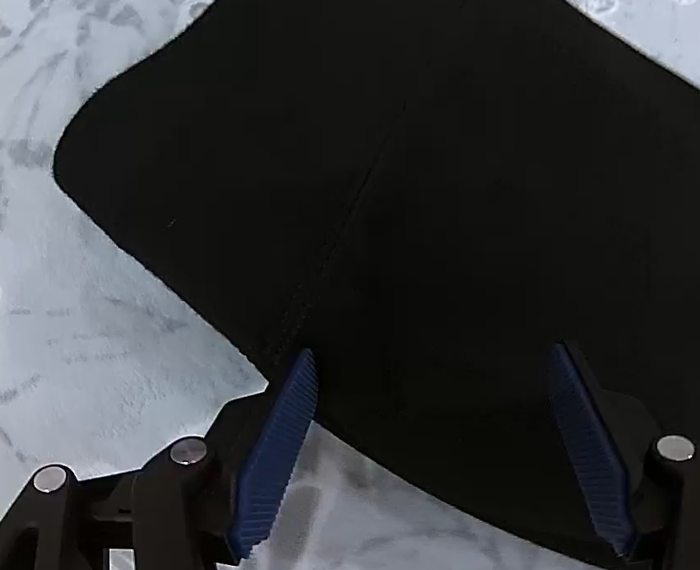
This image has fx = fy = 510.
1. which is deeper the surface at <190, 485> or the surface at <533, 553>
The surface at <533, 553>.
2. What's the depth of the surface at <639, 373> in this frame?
About 159 mm.
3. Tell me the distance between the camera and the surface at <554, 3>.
About 185 mm.
